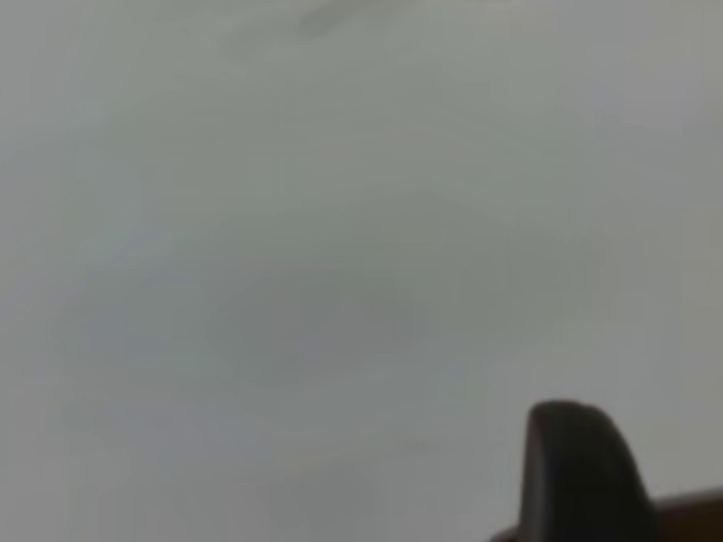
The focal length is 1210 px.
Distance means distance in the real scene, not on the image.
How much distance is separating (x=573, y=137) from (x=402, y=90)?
0.08 metres

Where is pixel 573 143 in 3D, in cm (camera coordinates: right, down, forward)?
(9.2, -5.6, 53.4)

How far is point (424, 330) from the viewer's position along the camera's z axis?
1.655ft

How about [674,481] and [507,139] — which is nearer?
[674,481]

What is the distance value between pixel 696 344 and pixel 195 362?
20.3cm

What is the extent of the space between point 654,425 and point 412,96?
17.7 centimetres

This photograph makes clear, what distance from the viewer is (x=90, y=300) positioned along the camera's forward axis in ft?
1.69

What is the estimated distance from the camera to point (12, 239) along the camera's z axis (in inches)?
20.68

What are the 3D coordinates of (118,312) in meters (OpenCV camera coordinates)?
(-0.103, 0.018, 0.511)

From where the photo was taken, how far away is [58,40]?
0.56 metres

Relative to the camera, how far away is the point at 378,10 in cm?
56.4

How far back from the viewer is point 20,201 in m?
0.53

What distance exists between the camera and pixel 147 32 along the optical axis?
56.4 cm

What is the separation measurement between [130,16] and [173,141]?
7.2cm

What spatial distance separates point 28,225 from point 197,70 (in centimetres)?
10.5

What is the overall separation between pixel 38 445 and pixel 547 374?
207 millimetres

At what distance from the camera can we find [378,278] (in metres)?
0.51

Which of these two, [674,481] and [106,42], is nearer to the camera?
[674,481]

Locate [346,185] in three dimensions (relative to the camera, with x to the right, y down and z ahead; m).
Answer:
(-0.006, -0.037, 0.531)

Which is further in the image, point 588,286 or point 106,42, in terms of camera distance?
point 106,42

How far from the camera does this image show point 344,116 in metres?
0.54
